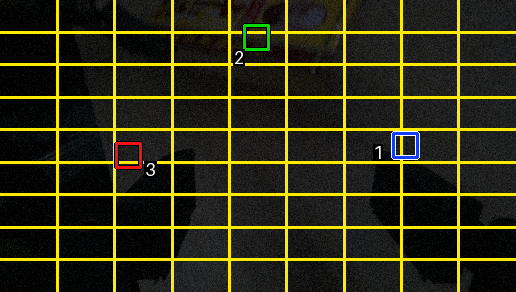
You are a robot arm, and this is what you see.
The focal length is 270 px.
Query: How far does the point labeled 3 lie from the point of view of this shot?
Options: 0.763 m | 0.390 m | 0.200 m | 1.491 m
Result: 0.200 m
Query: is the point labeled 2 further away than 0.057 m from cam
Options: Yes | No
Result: Yes
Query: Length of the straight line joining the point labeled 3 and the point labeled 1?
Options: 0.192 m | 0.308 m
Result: 0.192 m
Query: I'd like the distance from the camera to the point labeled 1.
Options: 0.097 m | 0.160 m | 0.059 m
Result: 0.160 m
